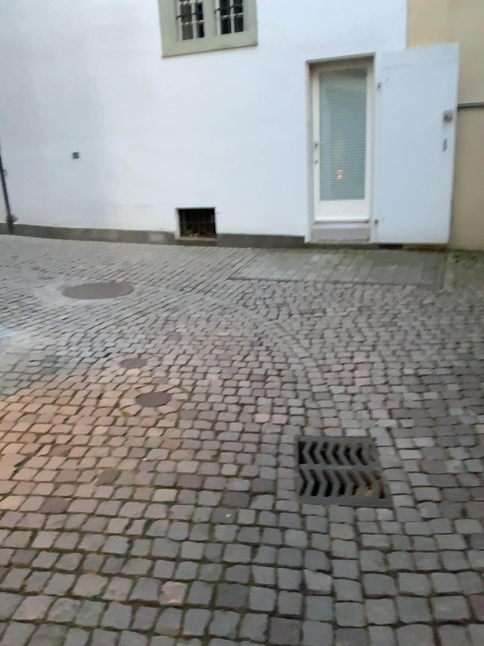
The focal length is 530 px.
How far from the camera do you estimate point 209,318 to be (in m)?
4.47

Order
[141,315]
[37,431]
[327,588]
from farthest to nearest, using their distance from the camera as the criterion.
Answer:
1. [141,315]
2. [37,431]
3. [327,588]

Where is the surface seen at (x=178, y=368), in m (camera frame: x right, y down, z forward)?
(-0.41, 0.35, 3.54)

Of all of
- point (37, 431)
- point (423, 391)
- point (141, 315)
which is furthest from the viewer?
point (141, 315)

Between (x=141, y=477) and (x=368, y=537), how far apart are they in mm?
1004

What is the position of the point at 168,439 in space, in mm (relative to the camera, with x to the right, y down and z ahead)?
(-365, 623, 2701)

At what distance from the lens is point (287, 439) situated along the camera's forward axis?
2723 mm

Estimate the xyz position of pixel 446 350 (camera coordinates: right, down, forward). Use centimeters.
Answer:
(137, 23, 355)

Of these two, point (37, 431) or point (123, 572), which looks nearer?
point (123, 572)

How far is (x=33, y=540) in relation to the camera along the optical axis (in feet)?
6.58

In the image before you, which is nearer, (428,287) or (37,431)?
(37,431)

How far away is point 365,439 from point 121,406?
4.47 ft

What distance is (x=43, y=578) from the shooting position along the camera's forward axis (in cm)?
182

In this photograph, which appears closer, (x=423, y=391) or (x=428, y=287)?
(x=423, y=391)

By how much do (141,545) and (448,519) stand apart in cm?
118

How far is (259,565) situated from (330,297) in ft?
10.1

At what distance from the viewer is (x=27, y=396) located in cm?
320

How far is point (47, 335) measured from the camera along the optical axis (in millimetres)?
4289

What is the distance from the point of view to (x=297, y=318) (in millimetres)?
4355

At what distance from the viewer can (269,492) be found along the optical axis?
227 cm

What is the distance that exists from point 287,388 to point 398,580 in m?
1.55

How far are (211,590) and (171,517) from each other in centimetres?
42

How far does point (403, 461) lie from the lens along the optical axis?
2477 mm
